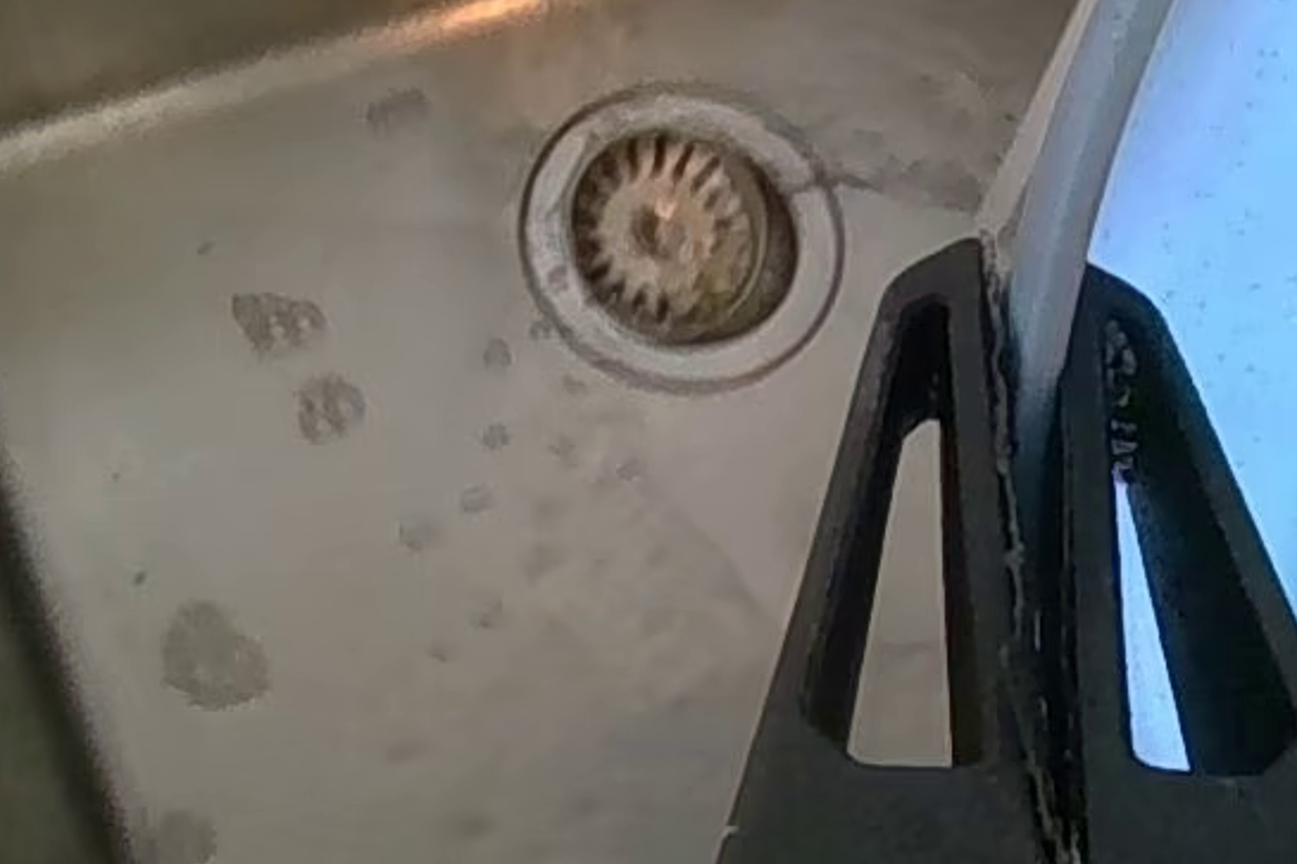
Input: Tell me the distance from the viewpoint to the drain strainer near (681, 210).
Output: 58.7 centimeters
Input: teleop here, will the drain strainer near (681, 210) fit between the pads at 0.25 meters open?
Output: yes
